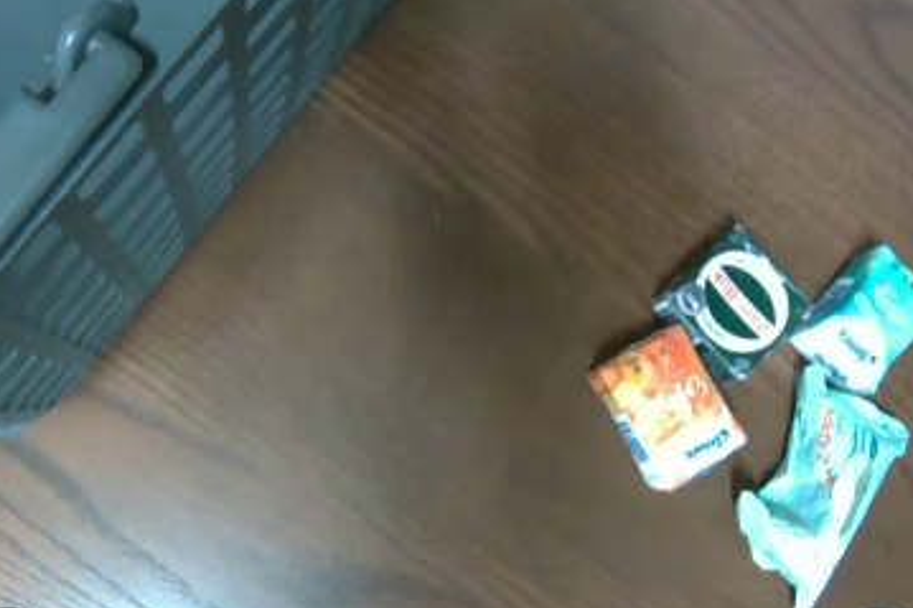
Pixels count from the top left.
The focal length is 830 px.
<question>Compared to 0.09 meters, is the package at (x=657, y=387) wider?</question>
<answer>No</answer>
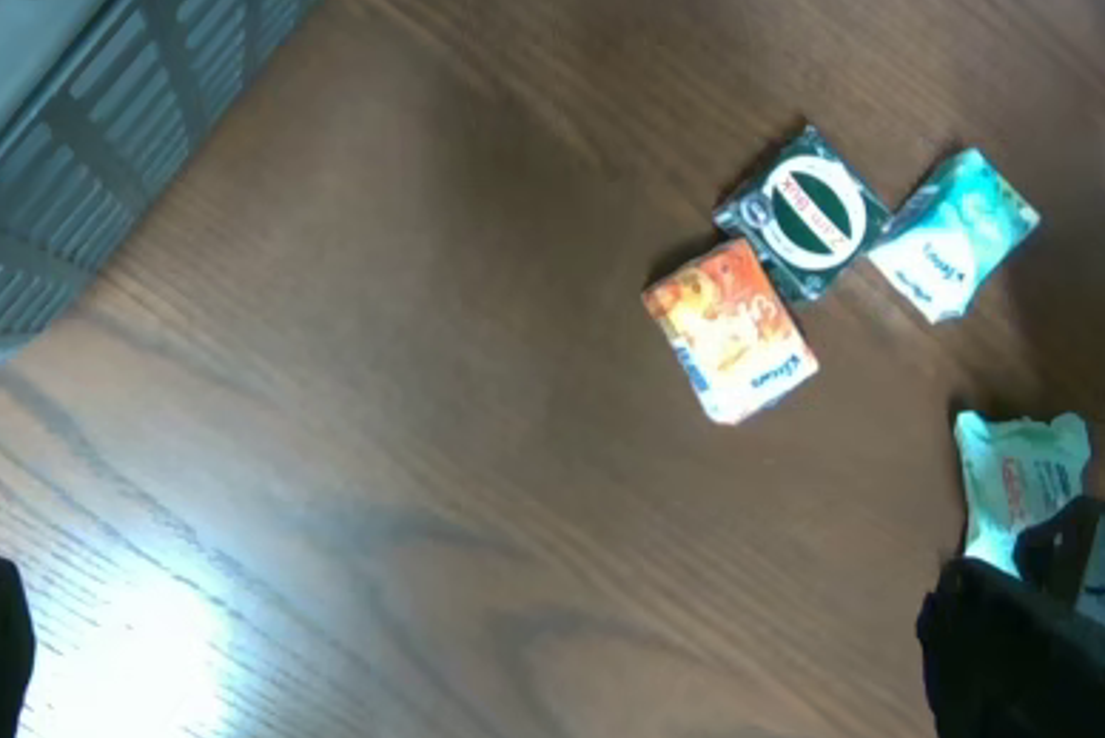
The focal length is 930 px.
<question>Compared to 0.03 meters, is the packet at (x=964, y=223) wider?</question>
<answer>Yes</answer>
